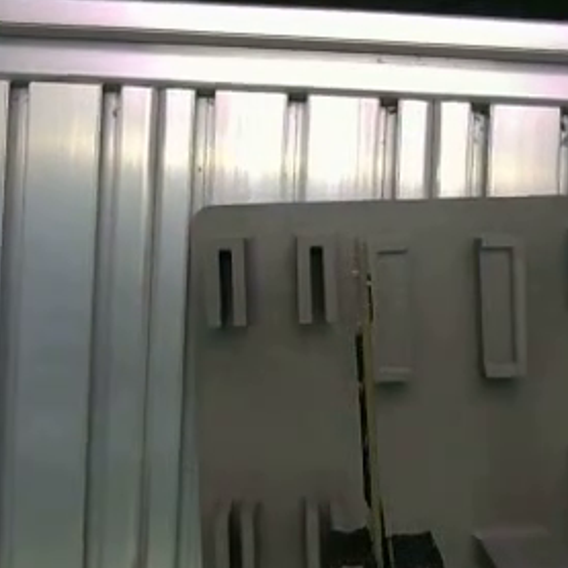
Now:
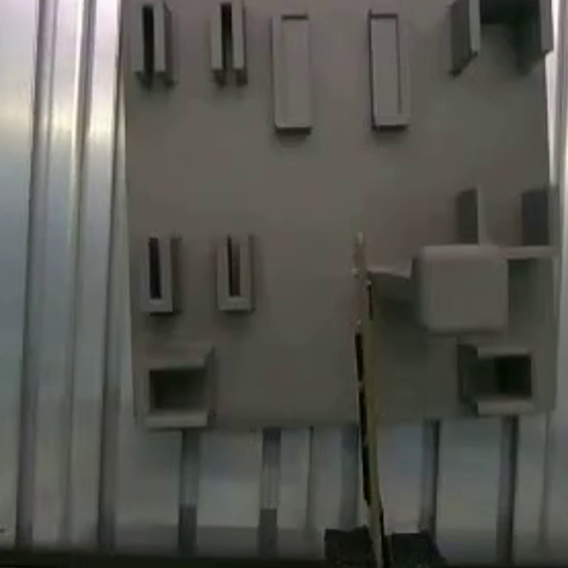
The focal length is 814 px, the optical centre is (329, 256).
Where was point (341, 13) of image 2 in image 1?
[446, 244]
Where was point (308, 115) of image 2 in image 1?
[408, 365]
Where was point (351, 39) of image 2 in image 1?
[455, 268]
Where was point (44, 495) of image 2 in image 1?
out of view
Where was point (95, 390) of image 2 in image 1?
out of view
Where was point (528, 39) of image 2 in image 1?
out of view
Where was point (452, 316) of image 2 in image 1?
out of view
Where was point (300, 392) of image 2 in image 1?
out of view
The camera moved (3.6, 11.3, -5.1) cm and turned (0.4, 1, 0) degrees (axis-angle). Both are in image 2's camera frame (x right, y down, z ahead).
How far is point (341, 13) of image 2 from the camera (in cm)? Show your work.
Match in image 1: (446, 244)
Lens distortion: small
With the camera's turn undone = (446, 244) rotated by (-0.4, -1, 0) degrees = (432, 250)
Shift in y = 250 − 13 = 237 px
Pixels from centre = 250 − 256 = -6 px
Depth = (focal length × move down − pixels from centre × move ahead) ÷ shift = (814 × 11.3 − (-6) × (-5.1)) ÷ 237 = (9198.2 − 30.6) ÷ 237 = 9167.6 ÷ 237 = 38.7 cm
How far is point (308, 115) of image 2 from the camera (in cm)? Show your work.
Match in image 1: (408, 365)
Lens distortion: small
With the camera's turn undone = (408, 365) rotated by (-0.4, -1, 0) degrees = (394, 371)
Shift in y = 371 − 115 = 256 px
Pixels from centre = 371 − 256 = 115 px
Depth = (focal length × move down − pixels from centre × move ahead) ÷ shift = (814 × 11.3 − 115 × (-5.1)) ÷ 256 = (9198.2 − (-586.5)) ÷ 256 = 9784.7 ÷ 256 = 38.2 cm
